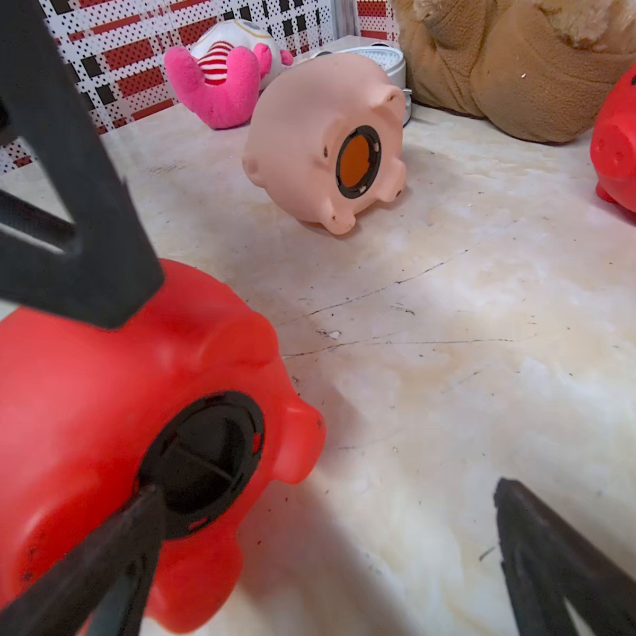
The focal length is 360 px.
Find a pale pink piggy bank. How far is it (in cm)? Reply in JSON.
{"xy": [323, 155], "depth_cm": 21.2}
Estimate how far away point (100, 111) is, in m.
0.539
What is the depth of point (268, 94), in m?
0.236
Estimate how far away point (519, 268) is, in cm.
23.0
